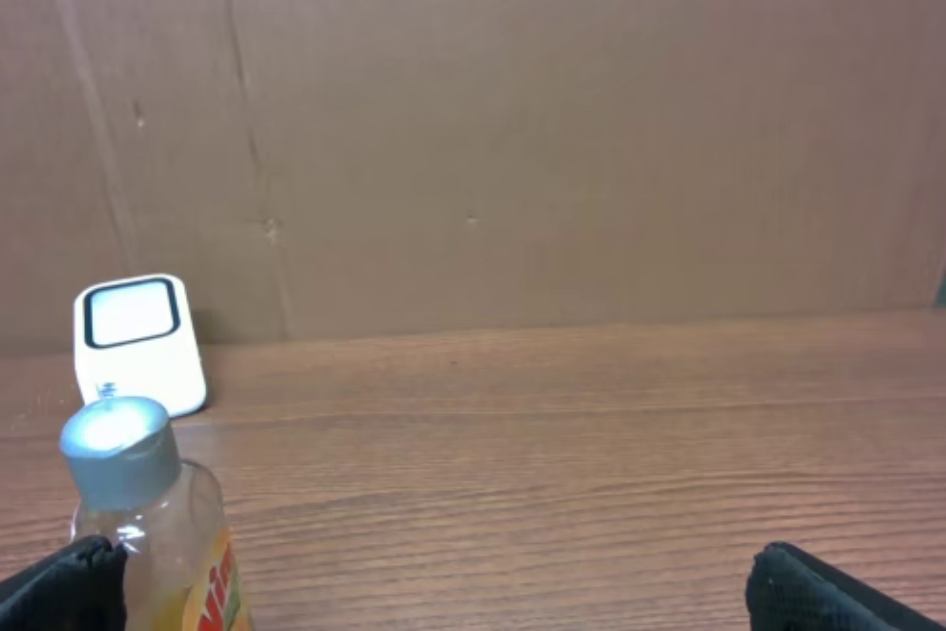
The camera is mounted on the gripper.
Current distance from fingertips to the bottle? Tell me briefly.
About 13.2 centimeters.
